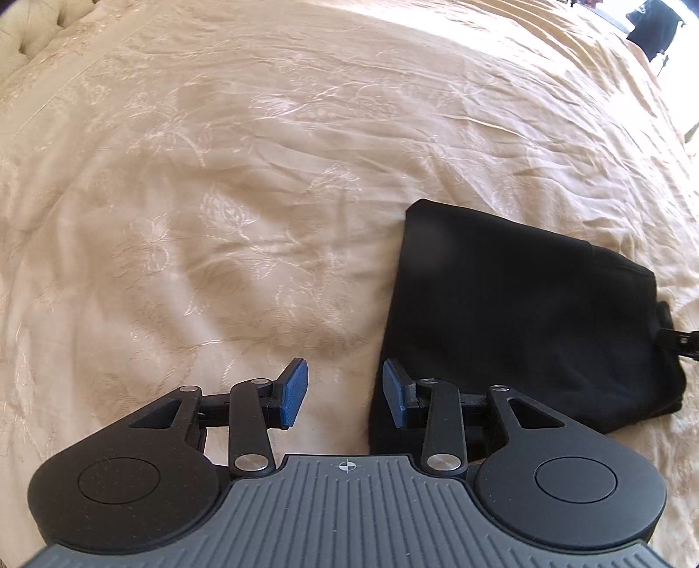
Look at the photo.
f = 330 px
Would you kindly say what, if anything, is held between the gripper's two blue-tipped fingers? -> Nothing is held between the gripper's fingers.
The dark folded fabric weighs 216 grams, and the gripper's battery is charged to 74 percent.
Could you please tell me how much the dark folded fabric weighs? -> The dark folded fabric weighs 216 grams.
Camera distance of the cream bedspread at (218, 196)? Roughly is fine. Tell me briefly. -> 0.27 meters.
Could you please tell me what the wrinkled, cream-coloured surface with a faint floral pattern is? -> A bedspread or sheet.
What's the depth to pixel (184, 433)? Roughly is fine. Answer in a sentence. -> I'd estimate 0.07 meters.
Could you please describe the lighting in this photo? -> Bright, with sunlight at the top.
